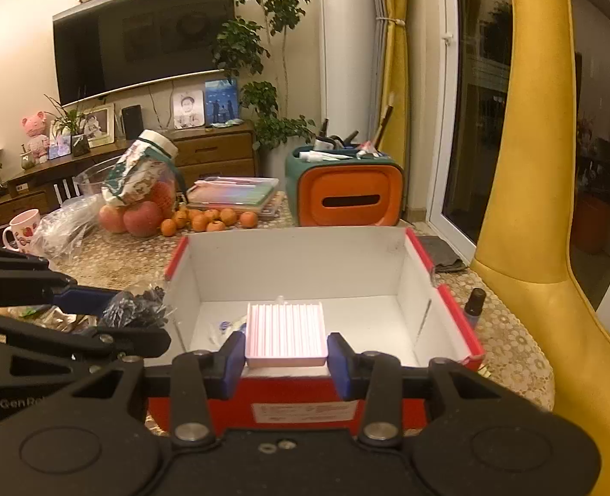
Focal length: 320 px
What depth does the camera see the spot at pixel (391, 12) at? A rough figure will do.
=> The camera is 117 cm from the spot at pixel (391, 12).
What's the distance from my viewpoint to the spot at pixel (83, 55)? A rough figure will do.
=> It's 135 cm away.
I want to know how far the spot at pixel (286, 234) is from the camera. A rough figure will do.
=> Estimated at 38 cm.
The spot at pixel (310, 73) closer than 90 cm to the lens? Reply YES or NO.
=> NO
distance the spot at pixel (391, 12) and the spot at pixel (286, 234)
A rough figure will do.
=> ~142 cm
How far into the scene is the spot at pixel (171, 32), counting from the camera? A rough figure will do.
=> I'd estimate 143 cm.
